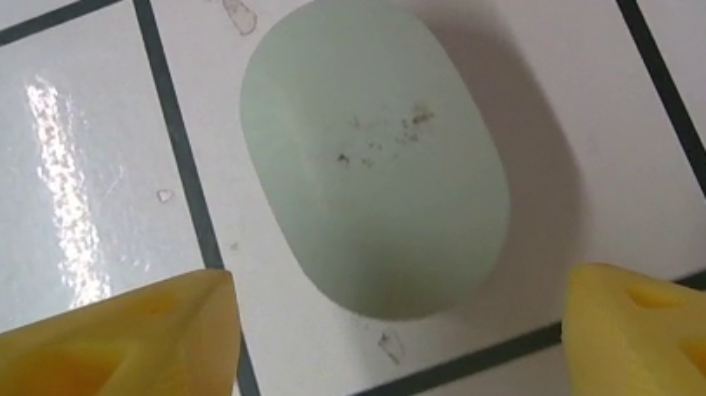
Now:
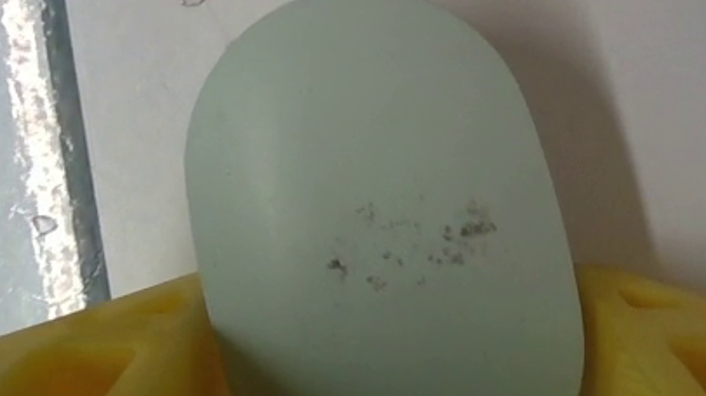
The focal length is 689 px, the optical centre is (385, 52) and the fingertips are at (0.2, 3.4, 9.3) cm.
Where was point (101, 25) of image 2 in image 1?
[187, 56]
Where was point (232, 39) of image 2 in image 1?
[261, 40]
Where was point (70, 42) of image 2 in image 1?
[168, 70]
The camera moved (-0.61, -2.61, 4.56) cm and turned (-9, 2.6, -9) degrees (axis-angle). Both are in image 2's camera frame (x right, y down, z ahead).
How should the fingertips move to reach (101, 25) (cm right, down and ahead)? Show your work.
Match in image 1: (187, 56)
Lens distortion: small
Corrected for the turn = (187, 56) rotated by (9, -2.6, 9) degrees = (160, -88)
Parallax in y = -88 - 25 = -113 px
Pixels from centre = -88 - 52 = -140 px
Depth = (focal length × move down - pixels from centre × move ahead) / parallax = (689 × (-2.61) - (-140) × 4.56) / (-113) = (-1798.29 - (-638.4)) / (-113) = -1159.89 / (-113) = 10.3 cm
Right of the camera = (x - centre x) × depth / focal length = (101 - 385) × 10.3 / 689 = -4.2 cm
Down from the camera = (y - centre y) × depth / focal length = (25 - 52) × 10.3 / 689 = -0.4 cm
Offset = (right, down, depth) - fingertips = (-4.2, -0.4, 10.3) - (0.2, 3.4, 9.3) = (-4.4, -3.8, 1.0) cm
Would the fingertips close on that exact spot? no
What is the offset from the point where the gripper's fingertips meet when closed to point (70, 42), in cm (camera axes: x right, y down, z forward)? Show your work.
Match in image 1: (168, 70)
Lens distortion: small
Corrected for the turn = (168, 70) rotated by (9, -2.6, 9) degrees = (139, -77)
Parallax in y = -77 - 42 = -119 px
Pixels from centre = -77 - 52 = -129 px
Depth = (focal length × move down - pixels from centre × move ahead) / parallax = (689 × (-2.61) - (-129) × 4.56) / (-119) = (-1798.29 - (-588.24)) / (-119) = -1210.05 / (-119) = 10.2 cm
Right of the camera = (x - centre x) × depth / focal length = (70 - 385) × 10.2 / 689 = -4.7 cm
Down from the camera = (y - centre y) × depth / focal length = (42 - 52) × 10.2 / 689 = -0.1 cm
Offset = (right, down, depth) - fingertips = (-4.7, -0.1, 10.2) - (0.2, 3.4, 9.3) = (-4.9, -3.5, 0.9) cm
Would the fingertips close on that exact spot? no
